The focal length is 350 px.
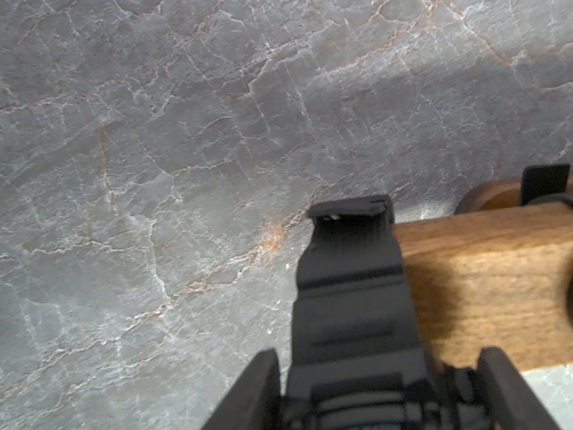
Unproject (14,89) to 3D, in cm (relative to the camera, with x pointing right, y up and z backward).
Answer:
(-13.2, 6.1, -20.8)

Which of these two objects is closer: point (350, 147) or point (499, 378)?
point (499, 378)

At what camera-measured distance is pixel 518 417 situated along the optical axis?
0.065 meters

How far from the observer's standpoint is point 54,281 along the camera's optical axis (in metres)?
0.220

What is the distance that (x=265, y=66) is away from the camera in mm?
183

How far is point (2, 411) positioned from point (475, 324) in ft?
0.811

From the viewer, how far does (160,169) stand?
0.661 ft

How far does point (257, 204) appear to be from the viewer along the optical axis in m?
0.195

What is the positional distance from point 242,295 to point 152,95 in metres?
0.107

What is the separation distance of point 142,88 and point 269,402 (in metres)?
0.162

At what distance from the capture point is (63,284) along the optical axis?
0.220m

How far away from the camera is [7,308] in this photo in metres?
0.227

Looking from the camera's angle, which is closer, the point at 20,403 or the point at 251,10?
the point at 251,10

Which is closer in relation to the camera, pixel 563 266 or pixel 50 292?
pixel 563 266

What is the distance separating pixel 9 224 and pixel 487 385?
233 mm

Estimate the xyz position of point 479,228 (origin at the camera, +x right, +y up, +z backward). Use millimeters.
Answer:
(61, -4, -102)

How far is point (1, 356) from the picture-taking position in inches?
9.11

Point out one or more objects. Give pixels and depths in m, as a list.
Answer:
- chunky black watch (352, 297): 0.089 m
- stand (489, 286): 0.099 m
